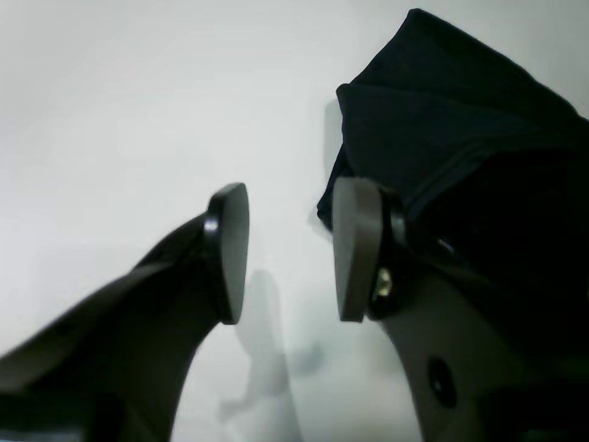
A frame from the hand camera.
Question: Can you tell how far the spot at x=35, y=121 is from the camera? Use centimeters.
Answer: about 20.6 cm

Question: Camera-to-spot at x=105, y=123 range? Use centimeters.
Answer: about 21.8 cm

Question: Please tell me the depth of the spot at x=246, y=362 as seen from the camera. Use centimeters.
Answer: about 19.2 cm

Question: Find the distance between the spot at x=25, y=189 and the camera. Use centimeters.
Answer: about 19.3 cm

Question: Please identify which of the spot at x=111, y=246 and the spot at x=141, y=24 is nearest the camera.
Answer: the spot at x=111, y=246

